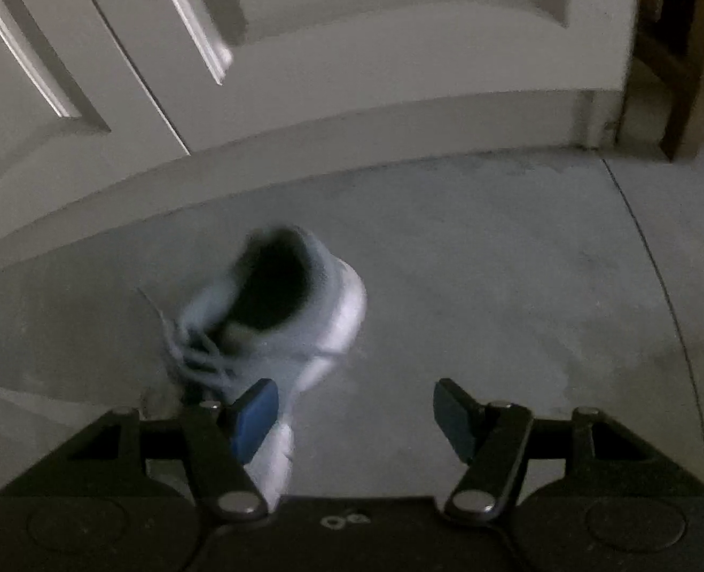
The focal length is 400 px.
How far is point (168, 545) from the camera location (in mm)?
43

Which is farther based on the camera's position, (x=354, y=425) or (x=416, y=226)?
(x=416, y=226)

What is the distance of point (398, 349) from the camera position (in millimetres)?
277

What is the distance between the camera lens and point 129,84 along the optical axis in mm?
256

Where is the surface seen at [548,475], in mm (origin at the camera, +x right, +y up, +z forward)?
(126, -123, 210)

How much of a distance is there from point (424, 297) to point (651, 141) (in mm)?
320

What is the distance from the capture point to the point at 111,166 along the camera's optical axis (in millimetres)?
334

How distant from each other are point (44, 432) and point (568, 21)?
62.2cm

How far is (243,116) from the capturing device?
0.30m

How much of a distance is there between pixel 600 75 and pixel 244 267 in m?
0.32

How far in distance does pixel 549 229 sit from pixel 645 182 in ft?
0.44

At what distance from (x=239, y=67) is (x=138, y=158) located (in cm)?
14.7

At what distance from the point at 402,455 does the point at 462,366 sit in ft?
0.24

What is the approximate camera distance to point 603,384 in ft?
0.74

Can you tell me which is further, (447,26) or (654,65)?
(654,65)

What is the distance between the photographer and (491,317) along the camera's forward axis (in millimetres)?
272

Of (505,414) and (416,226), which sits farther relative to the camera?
(416,226)

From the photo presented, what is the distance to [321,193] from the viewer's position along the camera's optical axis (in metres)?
0.37

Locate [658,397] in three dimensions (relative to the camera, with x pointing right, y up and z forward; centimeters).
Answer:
(21.8, -7.9, 20.8)

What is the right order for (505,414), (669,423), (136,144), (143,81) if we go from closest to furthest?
(505,414)
(669,423)
(143,81)
(136,144)

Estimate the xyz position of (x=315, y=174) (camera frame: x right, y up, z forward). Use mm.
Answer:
(-37, 112, 384)

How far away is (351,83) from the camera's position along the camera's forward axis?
27.4cm

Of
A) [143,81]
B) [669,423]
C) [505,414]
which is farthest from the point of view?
[143,81]
